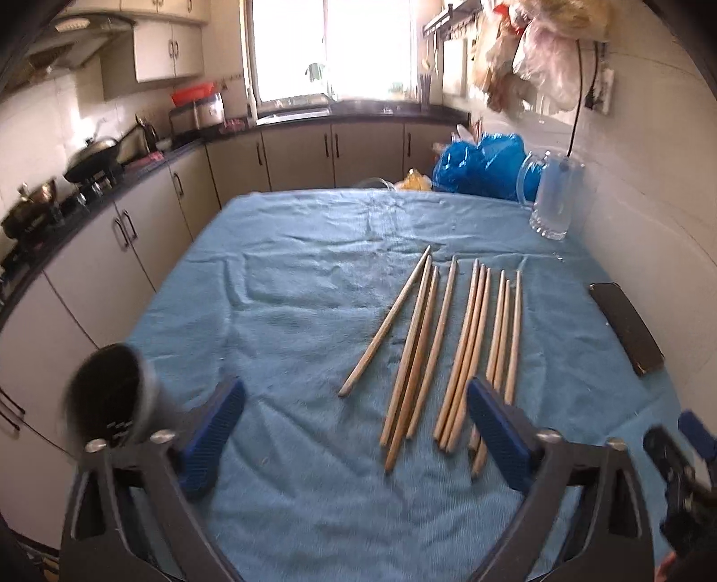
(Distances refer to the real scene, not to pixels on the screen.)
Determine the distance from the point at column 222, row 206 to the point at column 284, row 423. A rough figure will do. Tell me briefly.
About 1655mm apart.
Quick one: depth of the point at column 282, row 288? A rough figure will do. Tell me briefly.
I'd estimate 308mm.
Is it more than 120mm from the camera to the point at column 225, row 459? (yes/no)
Yes.
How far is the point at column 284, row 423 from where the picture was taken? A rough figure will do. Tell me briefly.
Looks like 193mm.
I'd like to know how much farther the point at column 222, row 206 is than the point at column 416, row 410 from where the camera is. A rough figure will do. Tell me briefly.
Around 1294mm deeper.
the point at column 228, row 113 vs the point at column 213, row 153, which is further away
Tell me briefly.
The point at column 228, row 113 is the farther one.
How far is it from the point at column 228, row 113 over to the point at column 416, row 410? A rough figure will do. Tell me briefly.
They're about 2168mm apart.
